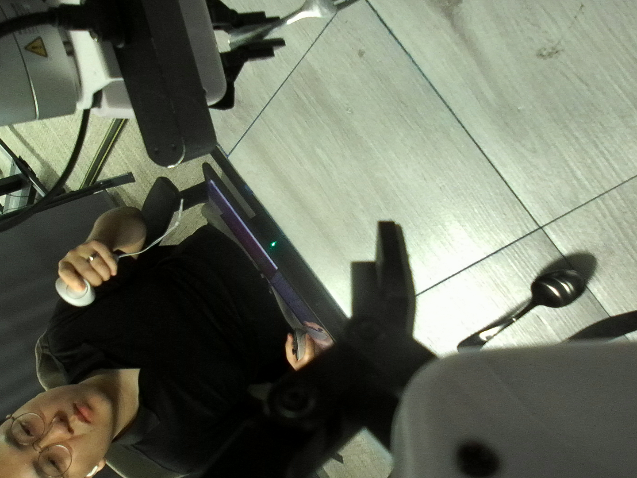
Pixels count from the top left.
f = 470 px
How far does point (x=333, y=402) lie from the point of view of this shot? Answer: about 3.9 inches
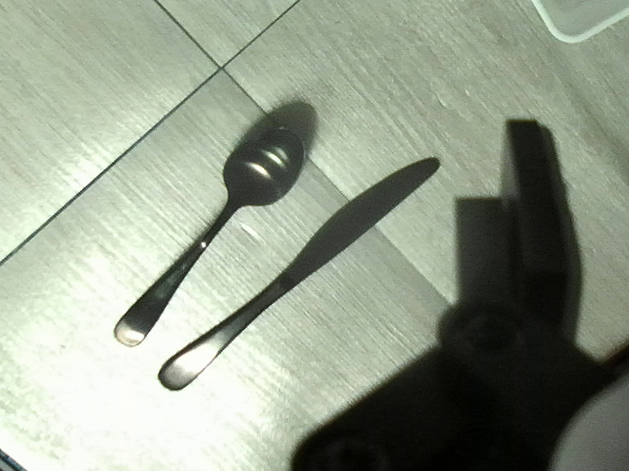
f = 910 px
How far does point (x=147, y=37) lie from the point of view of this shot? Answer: about 21.6 inches
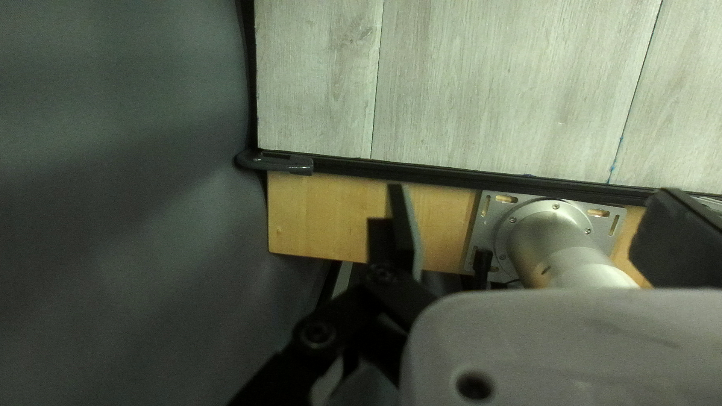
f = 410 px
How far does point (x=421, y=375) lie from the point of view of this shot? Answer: about 2.7 inches
